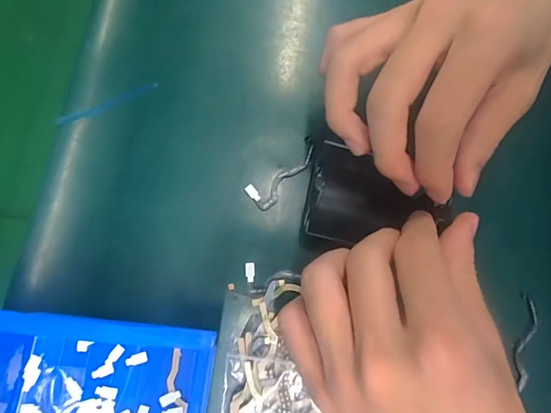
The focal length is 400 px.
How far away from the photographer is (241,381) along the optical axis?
0.216 metres

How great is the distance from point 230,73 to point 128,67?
0.065 m

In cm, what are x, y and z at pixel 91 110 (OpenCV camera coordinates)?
(-11.1, -5.8, 23.9)

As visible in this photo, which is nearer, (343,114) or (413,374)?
(413,374)

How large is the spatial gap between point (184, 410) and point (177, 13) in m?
0.240

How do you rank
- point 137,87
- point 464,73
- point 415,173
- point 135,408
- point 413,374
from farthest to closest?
point 137,87
point 135,408
point 415,173
point 464,73
point 413,374

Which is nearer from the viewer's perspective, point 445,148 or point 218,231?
point 445,148

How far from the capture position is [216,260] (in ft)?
0.752

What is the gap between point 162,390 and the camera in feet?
0.699

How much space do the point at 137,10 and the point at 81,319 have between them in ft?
0.628

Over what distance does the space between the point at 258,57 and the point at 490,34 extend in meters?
0.154

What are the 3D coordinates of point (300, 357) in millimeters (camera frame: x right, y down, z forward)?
(11, 67, 183)

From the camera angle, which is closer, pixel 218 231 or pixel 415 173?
pixel 415 173

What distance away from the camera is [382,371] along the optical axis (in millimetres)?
145

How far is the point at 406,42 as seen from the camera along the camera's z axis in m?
0.177

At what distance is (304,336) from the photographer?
18.4 cm

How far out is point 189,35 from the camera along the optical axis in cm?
26.2

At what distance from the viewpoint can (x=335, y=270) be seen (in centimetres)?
17.8

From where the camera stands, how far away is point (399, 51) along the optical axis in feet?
0.579

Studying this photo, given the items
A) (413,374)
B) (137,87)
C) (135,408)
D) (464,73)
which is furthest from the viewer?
(137,87)

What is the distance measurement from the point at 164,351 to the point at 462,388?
5.78 inches

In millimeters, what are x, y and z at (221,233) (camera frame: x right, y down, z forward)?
(-31, 15, 232)
